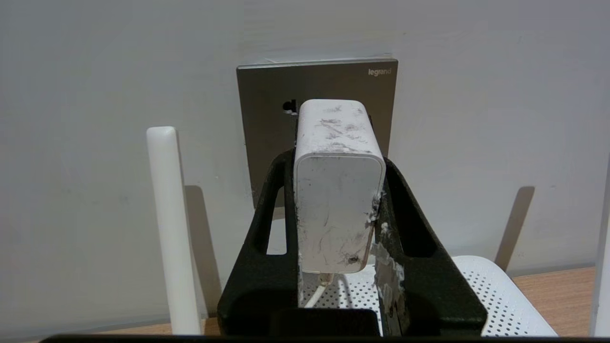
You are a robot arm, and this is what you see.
How far is the scuffed white adapter near (338, 190) from where the picture was taken in millimetres?
Answer: 103
Would you say the surface at (356, 126) is behind the surface at (43, 211), depth-wise, from the camera's view? True or false?
Answer: False.
between the grey wall socket near (267, 105) and the surface at (357, 158) which is further from camera
Answer: grey wall socket near (267, 105)
Please tell me the depth of the surface at (99, 172) as seen from the camera. Give it in millimetres.
Answer: 179
How far does the camera sit from the surface at (173, 150) in millimetres?
Answer: 142
Please tell me the depth of the surface at (119, 187) as seen from the camera. Give it in millimetres.
Answer: 185
What's the depth to the surface at (182, 48) in millimetres?
Answer: 153
Find the distance between the grey wall socket near (267, 105) and the surface at (99, 172). Give it in millimetres.
Answer: 107
